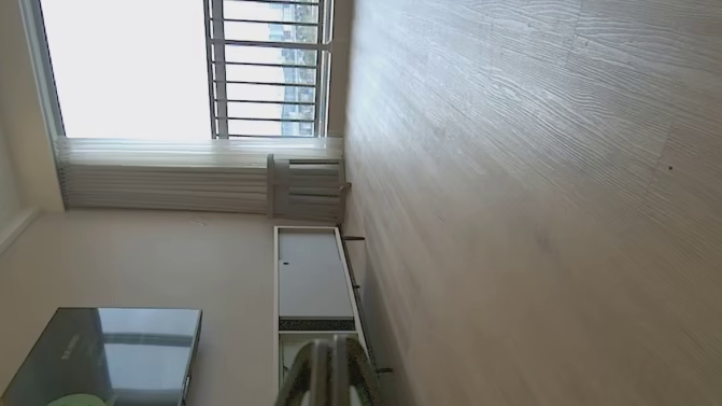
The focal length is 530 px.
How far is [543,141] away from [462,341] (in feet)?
2.06

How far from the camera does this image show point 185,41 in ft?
12.76

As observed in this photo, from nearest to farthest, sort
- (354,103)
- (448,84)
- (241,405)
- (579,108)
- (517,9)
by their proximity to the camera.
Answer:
(579,108) < (517,9) < (448,84) < (241,405) < (354,103)

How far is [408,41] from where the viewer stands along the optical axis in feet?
6.85

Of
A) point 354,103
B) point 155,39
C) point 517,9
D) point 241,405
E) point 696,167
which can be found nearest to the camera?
point 696,167

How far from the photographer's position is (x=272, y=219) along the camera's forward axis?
12.184 feet

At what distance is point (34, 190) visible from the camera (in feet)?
12.68

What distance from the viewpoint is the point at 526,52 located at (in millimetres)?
1107

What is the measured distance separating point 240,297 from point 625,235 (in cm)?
232.0

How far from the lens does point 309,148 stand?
377.3 cm

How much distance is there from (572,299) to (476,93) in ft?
2.12

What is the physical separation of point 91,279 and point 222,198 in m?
1.11

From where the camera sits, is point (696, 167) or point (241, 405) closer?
point (696, 167)

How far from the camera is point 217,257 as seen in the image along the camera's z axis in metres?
3.20

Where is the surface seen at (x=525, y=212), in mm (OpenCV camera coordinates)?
(325, 23, 1083)

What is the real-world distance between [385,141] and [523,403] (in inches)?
61.25

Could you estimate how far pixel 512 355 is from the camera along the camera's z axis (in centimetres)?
112.1

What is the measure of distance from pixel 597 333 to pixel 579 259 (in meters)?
0.12

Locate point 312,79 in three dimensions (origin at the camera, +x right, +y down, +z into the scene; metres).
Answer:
(-0.346, -0.863, 3.890)

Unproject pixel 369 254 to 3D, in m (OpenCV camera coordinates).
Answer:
(0.045, 0.275, 2.781)

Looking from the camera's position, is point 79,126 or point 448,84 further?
point 79,126

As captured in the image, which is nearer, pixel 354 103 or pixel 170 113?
pixel 354 103

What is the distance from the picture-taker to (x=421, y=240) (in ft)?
5.99
